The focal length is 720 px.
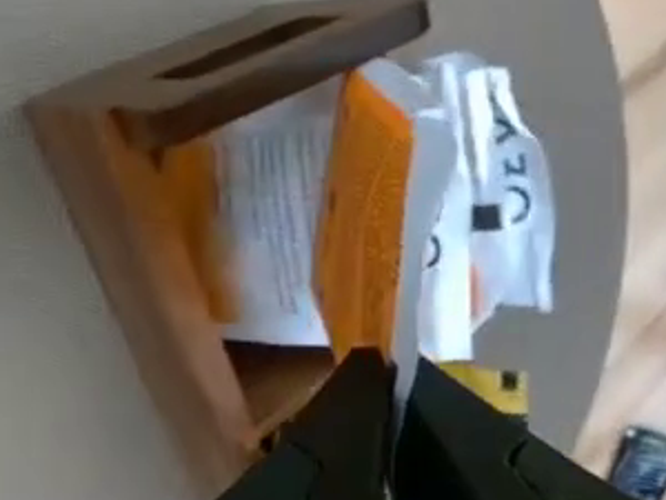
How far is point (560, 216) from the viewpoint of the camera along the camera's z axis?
31.1cm

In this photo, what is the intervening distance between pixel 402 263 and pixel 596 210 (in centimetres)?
26.0

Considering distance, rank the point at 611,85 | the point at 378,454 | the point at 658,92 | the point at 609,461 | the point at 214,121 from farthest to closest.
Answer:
the point at 609,461
the point at 658,92
the point at 611,85
the point at 214,121
the point at 378,454

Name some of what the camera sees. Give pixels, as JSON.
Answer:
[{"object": "orange sachet", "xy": [360, 232]}]

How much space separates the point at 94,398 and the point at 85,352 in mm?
14

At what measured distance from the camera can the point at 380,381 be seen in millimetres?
91

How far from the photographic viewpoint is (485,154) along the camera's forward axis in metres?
0.16

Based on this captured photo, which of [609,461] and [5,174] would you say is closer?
[5,174]

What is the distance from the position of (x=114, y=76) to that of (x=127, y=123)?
0.04m

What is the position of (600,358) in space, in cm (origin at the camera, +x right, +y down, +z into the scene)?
(13.3, 5.4, 35.9)

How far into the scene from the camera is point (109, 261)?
0.17 meters

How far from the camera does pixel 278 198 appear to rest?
14.8cm

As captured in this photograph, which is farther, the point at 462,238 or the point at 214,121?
the point at 462,238

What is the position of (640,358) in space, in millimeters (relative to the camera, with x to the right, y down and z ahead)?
(166, 59, 389)

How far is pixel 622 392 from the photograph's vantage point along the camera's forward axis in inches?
15.12

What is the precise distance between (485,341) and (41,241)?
0.18m

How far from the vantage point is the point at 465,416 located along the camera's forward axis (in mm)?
80

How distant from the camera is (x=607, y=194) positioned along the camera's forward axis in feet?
1.09
